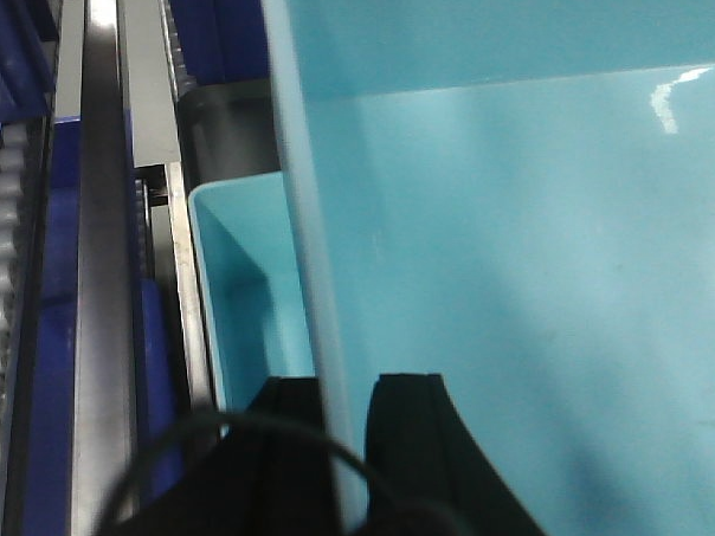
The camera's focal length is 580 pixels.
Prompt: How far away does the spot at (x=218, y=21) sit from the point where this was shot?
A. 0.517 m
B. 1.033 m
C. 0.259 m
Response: A.

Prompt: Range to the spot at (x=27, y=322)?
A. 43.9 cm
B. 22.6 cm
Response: A.

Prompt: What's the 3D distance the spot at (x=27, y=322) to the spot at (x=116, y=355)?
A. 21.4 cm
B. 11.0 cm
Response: B.

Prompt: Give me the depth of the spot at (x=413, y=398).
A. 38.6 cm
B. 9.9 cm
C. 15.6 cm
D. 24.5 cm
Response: B.

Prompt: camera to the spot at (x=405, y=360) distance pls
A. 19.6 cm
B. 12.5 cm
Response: A.

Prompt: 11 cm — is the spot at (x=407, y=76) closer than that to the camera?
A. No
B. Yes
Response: A.

